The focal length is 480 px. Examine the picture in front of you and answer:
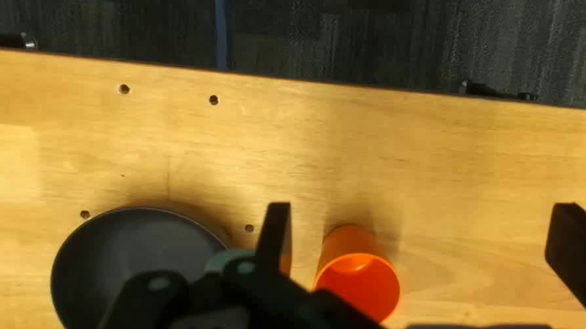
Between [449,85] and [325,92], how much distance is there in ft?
2.862

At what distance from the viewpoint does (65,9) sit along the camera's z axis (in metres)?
1.214

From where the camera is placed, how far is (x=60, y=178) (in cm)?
48.4

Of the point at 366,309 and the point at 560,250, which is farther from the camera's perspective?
the point at 366,309

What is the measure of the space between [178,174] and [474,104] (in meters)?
0.290

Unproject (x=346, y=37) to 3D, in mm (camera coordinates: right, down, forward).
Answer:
(134, -316, 1196)

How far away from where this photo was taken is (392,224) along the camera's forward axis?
0.480 meters

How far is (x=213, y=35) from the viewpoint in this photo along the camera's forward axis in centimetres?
121.1

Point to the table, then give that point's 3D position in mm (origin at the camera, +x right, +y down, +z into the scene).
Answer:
(468, 180), at (173, 16, 463)

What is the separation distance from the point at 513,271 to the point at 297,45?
0.856 meters

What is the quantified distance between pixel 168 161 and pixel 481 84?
98.1 centimetres

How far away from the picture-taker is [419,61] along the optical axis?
1.206m

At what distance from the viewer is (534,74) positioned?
1.204 meters

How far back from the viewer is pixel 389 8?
46.11 inches

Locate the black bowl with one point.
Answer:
[127, 255]

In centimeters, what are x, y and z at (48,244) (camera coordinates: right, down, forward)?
(-24.4, 8.1, 50.7)

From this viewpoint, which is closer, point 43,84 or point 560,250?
point 560,250

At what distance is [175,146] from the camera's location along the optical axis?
46.8 cm

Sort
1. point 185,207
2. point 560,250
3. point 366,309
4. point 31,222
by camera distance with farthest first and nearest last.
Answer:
point 31,222, point 185,207, point 366,309, point 560,250
